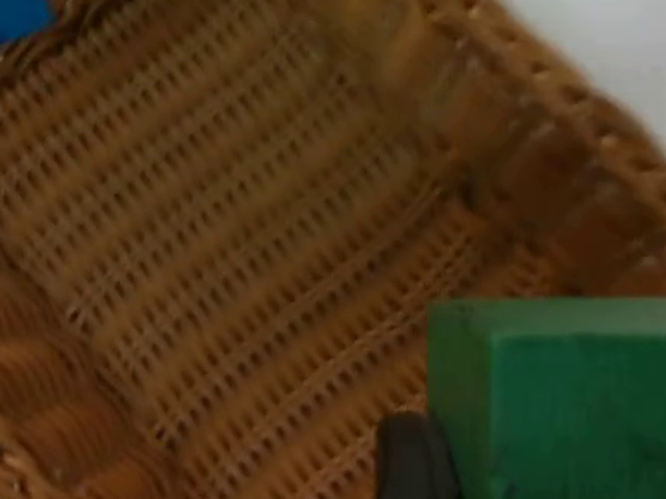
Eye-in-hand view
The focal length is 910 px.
measured depth of the green cube at [605, 426]: 0.088 m.
measured depth of the basket at [193, 206]: 0.309 m.
distance camera to the surface at [289, 311]: 0.302 m.
range to the surface at [578, 441]: 0.088 m.
